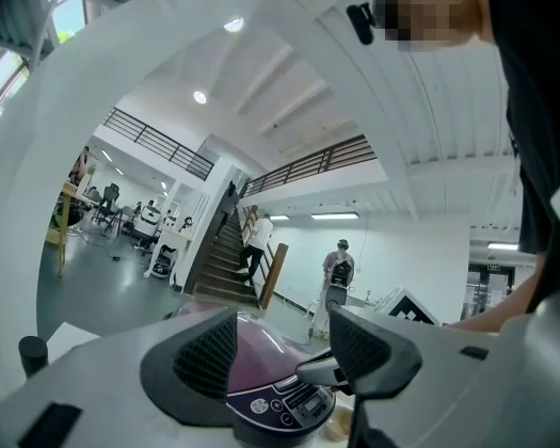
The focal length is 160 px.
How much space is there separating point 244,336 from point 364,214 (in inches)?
146.05

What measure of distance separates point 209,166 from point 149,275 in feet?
17.958

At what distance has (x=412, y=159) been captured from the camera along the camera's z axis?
5.373ft

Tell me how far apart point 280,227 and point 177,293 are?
13.171 feet

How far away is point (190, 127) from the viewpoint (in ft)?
17.794

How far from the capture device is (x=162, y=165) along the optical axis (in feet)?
15.797

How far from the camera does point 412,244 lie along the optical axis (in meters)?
2.353

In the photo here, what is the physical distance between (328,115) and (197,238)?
5.709 metres

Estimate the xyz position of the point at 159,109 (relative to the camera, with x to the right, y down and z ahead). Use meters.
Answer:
(-4.555, -4.381, 4.555)

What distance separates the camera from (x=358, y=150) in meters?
2.685

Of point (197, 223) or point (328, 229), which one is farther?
point (328, 229)

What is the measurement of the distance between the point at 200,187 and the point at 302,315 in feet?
17.920

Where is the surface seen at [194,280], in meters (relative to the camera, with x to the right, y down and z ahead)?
(-1.216, 0.786, 2.057)

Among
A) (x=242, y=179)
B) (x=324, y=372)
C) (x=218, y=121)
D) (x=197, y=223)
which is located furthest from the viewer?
(x=242, y=179)

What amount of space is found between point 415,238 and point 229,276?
11.574ft

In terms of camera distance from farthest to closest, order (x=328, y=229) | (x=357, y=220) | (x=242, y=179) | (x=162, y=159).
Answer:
1. (x=242, y=179)
2. (x=162, y=159)
3. (x=328, y=229)
4. (x=357, y=220)

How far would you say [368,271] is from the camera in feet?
9.101

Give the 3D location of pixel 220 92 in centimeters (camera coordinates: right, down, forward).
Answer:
(-237.9, -524.7, 520.3)

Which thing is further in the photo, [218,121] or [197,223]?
[218,121]

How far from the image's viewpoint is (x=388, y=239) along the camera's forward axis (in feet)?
8.983

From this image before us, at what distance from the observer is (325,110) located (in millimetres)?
4837

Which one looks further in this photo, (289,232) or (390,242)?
(289,232)

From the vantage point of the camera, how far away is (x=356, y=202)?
3.118m
